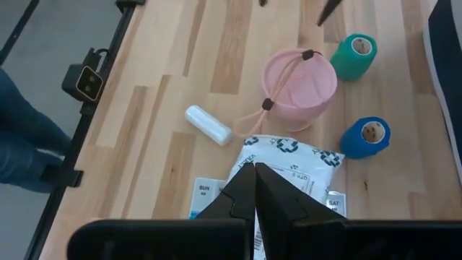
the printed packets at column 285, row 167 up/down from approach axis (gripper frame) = 7.0 cm down
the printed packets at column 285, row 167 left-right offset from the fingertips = 4.7 cm right
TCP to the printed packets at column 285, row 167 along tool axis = 12.8 cm
